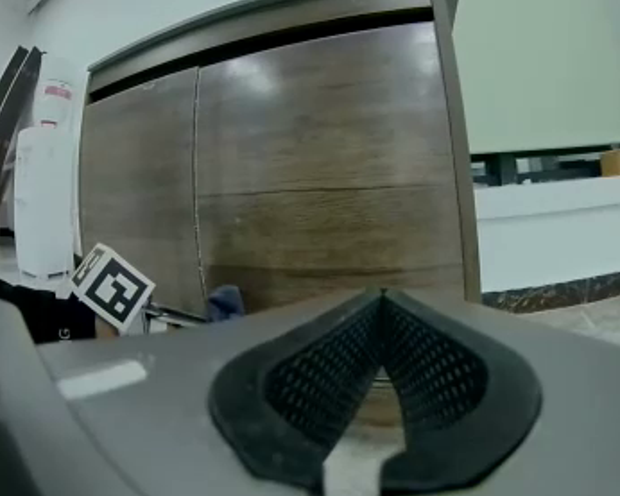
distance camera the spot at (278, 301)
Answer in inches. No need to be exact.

15 in

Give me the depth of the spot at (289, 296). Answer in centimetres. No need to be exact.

37 cm

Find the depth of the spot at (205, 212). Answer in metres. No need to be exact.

0.40 m

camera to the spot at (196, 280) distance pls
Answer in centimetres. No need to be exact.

43 cm

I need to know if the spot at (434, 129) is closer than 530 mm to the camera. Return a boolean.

true

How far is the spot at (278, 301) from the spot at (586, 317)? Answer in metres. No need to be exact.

0.86 m

